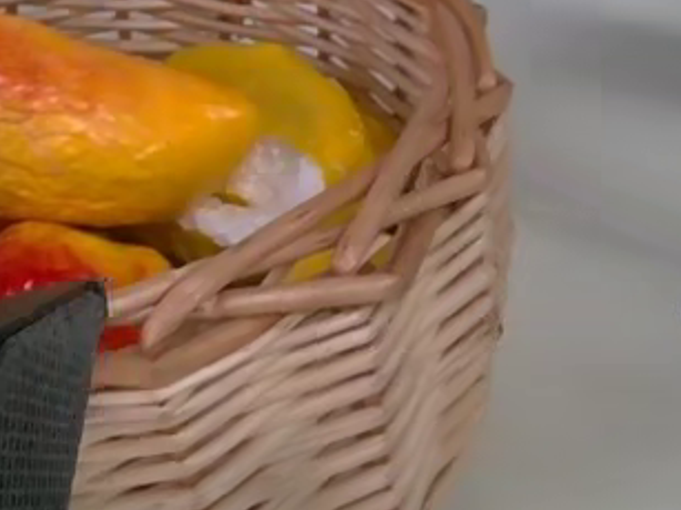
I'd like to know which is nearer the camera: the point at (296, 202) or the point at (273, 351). I'd say the point at (273, 351).
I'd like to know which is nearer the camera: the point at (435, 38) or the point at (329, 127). I'd say the point at (435, 38).
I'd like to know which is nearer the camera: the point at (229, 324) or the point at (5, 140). I'd say the point at (229, 324).
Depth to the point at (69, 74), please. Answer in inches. Maybe 8.0 in.
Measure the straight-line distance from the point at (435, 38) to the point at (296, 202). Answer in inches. roughly 2.1 in
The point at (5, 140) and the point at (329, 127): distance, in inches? My estimate is 3.1 in.
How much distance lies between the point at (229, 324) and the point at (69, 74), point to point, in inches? Somewhere around 4.0 in.
